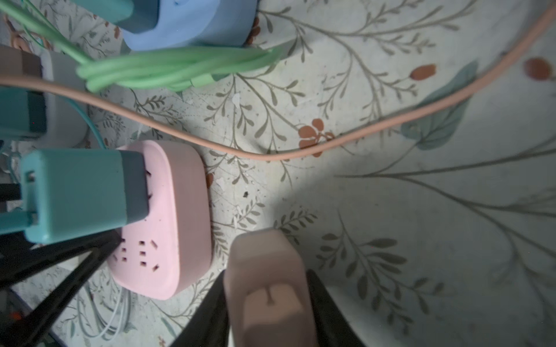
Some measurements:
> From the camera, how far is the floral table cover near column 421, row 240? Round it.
8cm
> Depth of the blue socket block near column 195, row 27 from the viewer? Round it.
10cm
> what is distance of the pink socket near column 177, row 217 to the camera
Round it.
12cm
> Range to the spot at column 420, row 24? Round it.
8cm
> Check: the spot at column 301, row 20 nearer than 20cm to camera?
Yes
